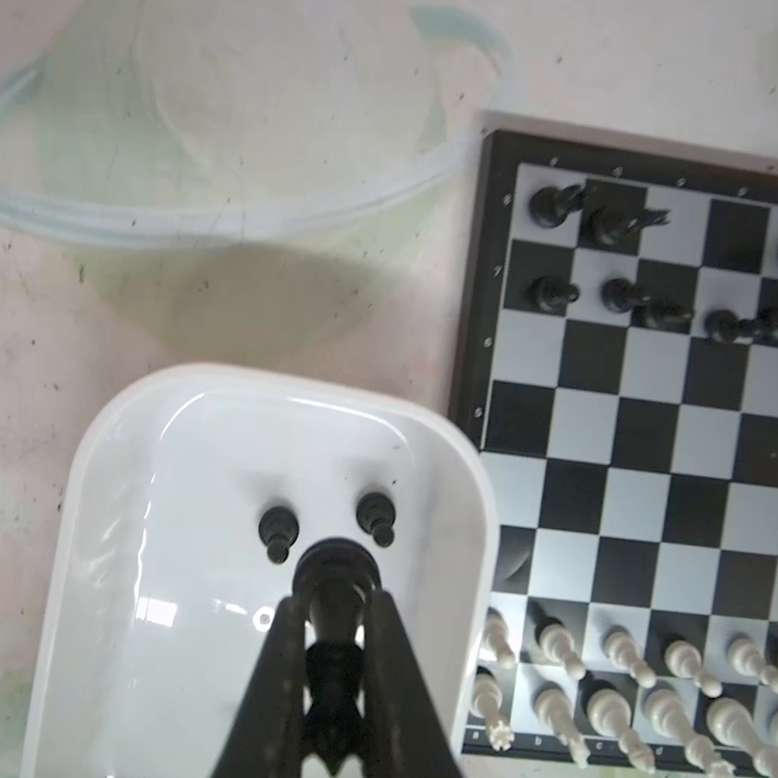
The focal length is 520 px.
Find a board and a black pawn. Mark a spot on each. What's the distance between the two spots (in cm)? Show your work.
Board: at (730, 491), depth ≈ 26.1 cm
Black pawn: at (373, 510), depth ≈ 25.3 cm
Offset in the image plane ≈ 17.9 cm
Depth offset = 26.1 − 25.3 = 0.8 cm
Straight-line distance = √(offset in the image plane² + depth offset²) = √(17.9² + 0.8²) = 17.9 cm
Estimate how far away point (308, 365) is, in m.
0.261
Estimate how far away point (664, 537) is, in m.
0.260
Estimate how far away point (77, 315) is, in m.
0.254
